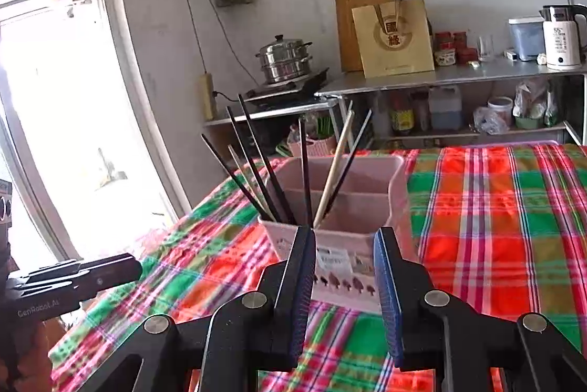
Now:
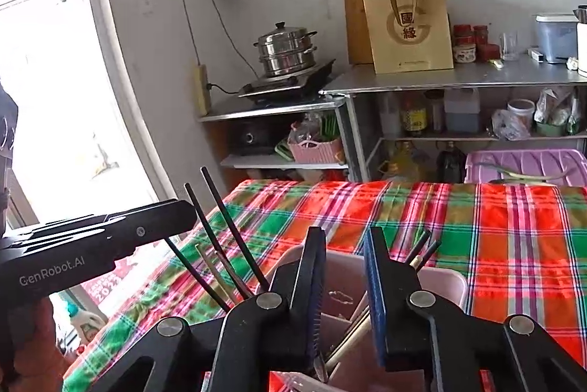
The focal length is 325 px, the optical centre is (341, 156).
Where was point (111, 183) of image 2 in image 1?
[115, 193]
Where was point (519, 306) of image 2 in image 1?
[470, 219]
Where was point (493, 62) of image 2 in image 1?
[470, 63]
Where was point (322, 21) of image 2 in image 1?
[316, 33]
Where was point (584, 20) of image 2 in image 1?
[548, 18]
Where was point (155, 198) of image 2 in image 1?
[167, 200]
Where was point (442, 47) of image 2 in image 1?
[423, 51]
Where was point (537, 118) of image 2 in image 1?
[515, 112]
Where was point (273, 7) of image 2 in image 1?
[272, 21]
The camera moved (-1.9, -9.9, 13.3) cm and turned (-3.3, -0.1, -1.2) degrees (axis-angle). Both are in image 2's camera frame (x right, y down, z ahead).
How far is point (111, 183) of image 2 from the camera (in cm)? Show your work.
In image 1: (115, 193)
Lens distortion: too large to triangulate
Estimated depth ≈ 279.4 cm
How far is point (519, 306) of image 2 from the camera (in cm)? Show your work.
In image 1: (470, 219)
Lens distortion: too large to triangulate
Estimated depth ≈ 29.3 cm
